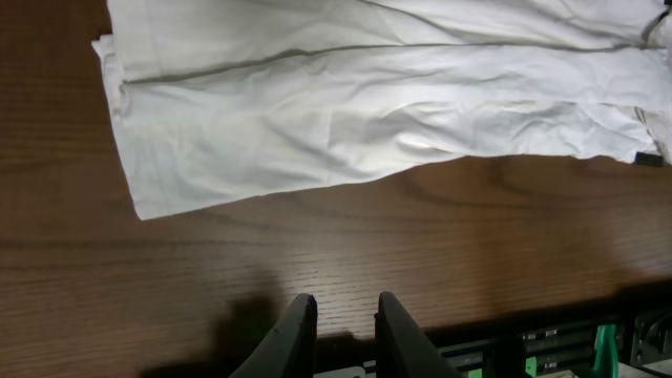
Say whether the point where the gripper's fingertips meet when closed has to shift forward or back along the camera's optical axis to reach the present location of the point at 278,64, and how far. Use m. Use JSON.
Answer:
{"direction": "forward", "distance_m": 0.155}

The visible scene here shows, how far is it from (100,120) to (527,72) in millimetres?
348

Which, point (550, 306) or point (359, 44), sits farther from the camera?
point (550, 306)

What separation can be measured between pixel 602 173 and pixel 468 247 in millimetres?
163

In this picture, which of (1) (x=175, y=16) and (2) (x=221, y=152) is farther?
(2) (x=221, y=152)

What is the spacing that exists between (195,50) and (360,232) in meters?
0.20

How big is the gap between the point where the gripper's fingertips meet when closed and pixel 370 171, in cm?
20.6

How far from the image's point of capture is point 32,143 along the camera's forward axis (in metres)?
0.25

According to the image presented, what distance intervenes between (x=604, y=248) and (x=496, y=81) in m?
0.24

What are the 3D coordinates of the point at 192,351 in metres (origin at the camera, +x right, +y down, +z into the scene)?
(-0.131, 0.144, 0.303)

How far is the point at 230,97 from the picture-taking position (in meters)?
0.24

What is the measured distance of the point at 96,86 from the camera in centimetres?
25.1

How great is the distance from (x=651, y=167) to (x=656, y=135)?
0.03m

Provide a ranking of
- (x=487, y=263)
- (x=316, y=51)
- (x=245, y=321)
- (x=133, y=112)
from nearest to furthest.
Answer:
(x=133, y=112)
(x=316, y=51)
(x=245, y=321)
(x=487, y=263)

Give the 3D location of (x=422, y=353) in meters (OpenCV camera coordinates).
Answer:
(0.016, 0.030, 0.063)

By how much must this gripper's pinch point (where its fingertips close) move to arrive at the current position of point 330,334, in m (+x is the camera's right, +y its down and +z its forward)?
(-0.007, 0.104, 0.230)

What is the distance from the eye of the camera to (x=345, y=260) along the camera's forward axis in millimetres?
315

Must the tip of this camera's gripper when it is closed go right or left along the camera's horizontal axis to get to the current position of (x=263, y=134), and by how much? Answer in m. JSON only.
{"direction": "left", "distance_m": 0.060}

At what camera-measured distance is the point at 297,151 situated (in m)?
0.28

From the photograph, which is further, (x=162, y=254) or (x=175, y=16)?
(x=162, y=254)

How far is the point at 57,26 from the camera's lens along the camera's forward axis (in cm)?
24.0

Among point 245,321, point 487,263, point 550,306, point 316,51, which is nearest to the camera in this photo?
point 316,51

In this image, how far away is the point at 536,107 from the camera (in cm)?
30.9

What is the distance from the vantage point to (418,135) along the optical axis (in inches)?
11.49

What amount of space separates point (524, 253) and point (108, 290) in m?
0.39

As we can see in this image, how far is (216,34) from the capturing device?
24.5 cm

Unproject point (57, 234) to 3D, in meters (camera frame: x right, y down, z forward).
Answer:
(-0.221, 0.035, 0.265)
